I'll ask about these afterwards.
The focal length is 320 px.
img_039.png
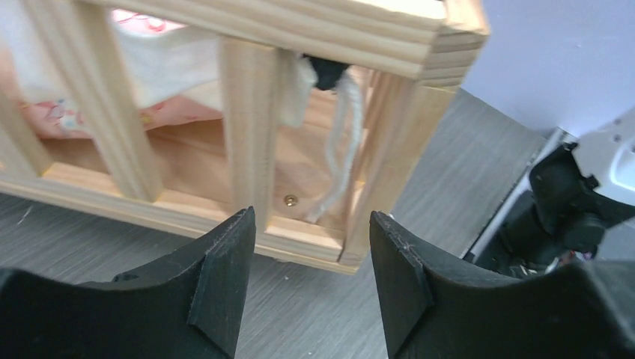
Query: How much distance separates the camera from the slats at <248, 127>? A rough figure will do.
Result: Approximately 16 centimetres.
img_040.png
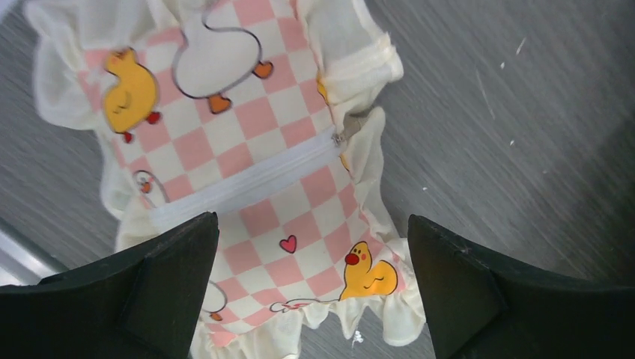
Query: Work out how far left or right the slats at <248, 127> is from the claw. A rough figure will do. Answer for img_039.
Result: Approximately 3 centimetres to the left.
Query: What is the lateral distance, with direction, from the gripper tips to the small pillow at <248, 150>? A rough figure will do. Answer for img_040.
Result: Should be 3 centimetres to the left.
